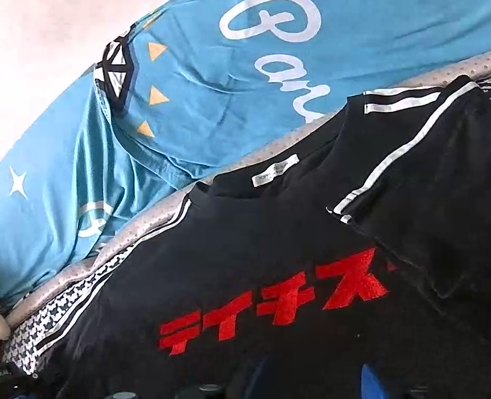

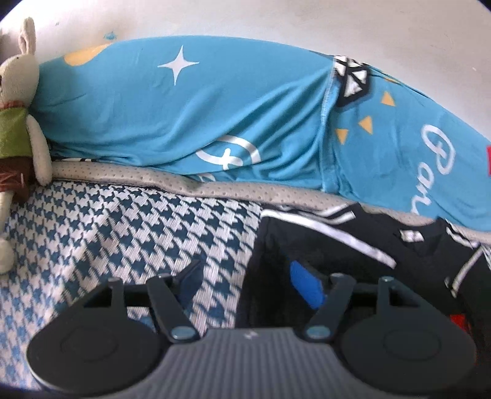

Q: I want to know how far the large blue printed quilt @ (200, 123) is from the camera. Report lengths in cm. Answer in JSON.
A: {"estimate_cm": 24.1}
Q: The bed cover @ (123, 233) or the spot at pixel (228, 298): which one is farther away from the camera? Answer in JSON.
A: {"estimate": "bed cover @ (123, 233)"}
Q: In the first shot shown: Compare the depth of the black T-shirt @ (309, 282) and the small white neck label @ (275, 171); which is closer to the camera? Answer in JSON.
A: {"estimate": "black T-shirt"}
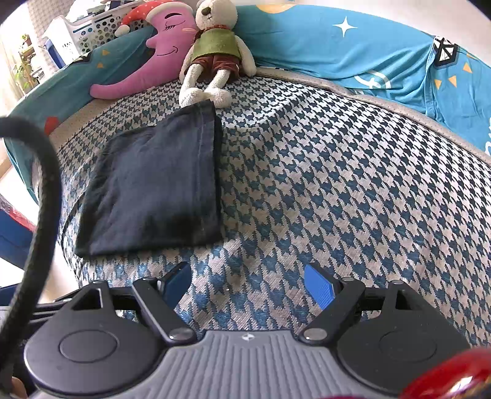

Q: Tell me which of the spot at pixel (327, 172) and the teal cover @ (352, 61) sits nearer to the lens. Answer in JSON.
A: {"estimate": "spot at pixel (327, 172)"}
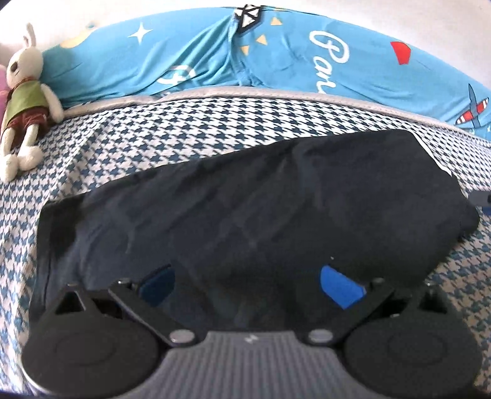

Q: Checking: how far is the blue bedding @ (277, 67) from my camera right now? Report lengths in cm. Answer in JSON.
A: {"estimate_cm": 37.6}
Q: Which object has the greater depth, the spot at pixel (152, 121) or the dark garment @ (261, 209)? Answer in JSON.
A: {"estimate": "spot at pixel (152, 121)"}
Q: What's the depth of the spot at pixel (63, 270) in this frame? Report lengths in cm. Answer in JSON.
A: {"estimate_cm": 15.4}
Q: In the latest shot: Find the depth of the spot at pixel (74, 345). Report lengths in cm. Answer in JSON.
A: {"estimate_cm": 4.3}
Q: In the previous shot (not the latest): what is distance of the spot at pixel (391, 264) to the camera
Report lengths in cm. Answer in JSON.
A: {"estimate_cm": 18.3}
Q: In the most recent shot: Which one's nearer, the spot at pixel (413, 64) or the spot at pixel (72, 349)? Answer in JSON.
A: {"estimate": "spot at pixel (72, 349)"}
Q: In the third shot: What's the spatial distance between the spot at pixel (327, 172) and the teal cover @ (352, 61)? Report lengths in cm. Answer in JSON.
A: {"estimate_cm": 27.4}
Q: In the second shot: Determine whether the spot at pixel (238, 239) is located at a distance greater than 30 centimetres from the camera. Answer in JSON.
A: {"estimate": false}
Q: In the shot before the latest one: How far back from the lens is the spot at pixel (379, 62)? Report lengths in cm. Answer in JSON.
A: {"estimate_cm": 29.8}
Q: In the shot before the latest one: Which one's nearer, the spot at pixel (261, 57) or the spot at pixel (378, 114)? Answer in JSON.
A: {"estimate": "spot at pixel (378, 114)"}
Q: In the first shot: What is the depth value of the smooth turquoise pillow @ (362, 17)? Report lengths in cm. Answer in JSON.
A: {"estimate_cm": 29.4}
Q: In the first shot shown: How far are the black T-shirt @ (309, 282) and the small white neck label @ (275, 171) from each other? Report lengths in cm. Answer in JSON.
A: {"estimate_cm": 11.2}
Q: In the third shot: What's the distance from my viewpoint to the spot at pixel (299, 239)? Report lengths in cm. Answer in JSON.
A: {"estimate_cm": 21.0}
